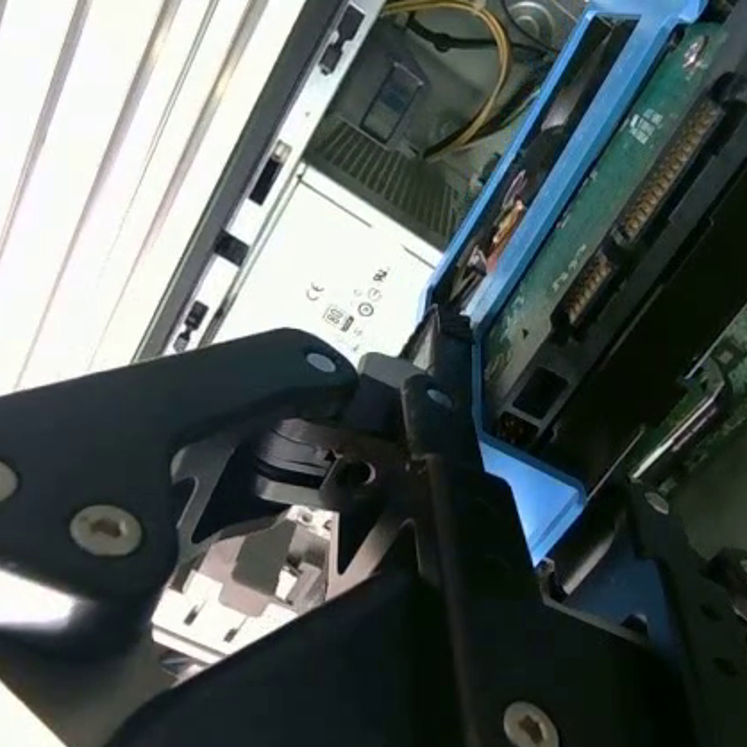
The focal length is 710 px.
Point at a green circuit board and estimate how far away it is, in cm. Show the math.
Position in the image: (629, 179)
Edges: (491, 387), (725, 36)
Span in pixels = sqrt((725 - 491)^2 + (387 - 36)^2) = 422 px
True span ≈ 7.0 cm
Depth = focal length * true span / span in pixels = 710 * 7.0 / 422 = 11.8 cm
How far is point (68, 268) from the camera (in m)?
0.470
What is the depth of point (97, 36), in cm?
39.7
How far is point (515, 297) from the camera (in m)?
0.151
